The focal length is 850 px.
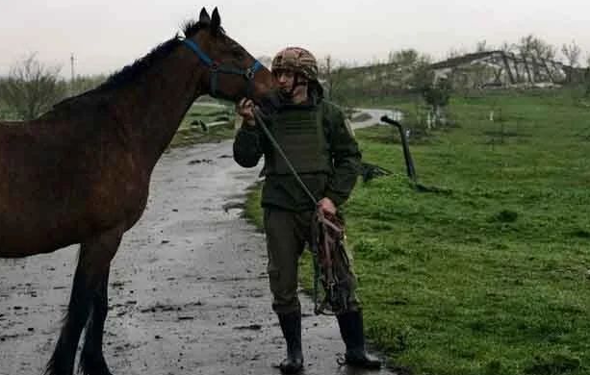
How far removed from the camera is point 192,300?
8658 millimetres

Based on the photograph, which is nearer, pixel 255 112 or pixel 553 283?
pixel 255 112

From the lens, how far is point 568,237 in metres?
14.4

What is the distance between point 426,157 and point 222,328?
23225mm

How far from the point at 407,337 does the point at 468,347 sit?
50 cm

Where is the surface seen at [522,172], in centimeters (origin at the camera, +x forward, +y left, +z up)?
(2545, -670, 44)

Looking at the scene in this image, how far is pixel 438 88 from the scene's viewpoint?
54256 millimetres

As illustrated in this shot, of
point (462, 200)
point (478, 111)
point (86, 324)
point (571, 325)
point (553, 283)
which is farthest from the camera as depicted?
point (478, 111)

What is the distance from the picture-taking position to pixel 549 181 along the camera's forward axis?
76.3 feet

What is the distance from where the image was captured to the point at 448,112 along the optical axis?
62.0 m

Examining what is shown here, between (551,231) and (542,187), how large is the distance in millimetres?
6830

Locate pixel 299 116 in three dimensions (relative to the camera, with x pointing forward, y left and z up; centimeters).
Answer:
(630, -3, 53)

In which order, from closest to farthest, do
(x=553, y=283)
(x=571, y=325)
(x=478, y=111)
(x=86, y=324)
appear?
(x=86, y=324) → (x=571, y=325) → (x=553, y=283) → (x=478, y=111)

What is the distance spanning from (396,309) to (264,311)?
1.27m

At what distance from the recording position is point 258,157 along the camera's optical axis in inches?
250

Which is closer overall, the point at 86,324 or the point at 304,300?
the point at 86,324

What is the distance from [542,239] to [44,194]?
34.0 feet

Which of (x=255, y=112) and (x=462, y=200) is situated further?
(x=462, y=200)

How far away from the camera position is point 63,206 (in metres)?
5.49

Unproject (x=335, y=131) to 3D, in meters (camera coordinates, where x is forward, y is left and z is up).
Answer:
(6.40, -0.30, 0.42)

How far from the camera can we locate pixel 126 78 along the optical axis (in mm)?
6124

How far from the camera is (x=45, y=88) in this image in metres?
37.2

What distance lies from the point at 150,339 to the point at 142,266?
352cm
